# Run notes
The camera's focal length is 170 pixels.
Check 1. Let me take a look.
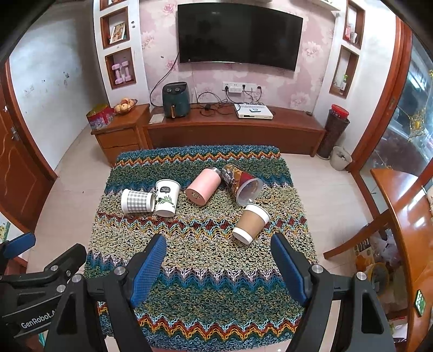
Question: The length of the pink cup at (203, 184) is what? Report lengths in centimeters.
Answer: approximately 11.9 cm

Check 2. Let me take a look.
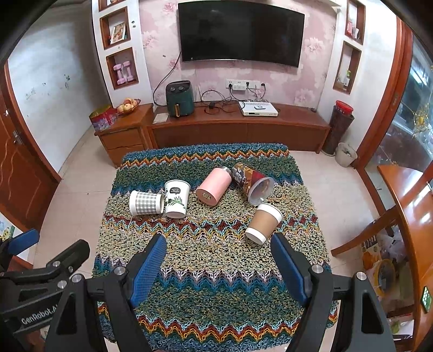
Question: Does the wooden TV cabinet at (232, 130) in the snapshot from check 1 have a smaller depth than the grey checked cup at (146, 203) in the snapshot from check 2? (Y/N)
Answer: N

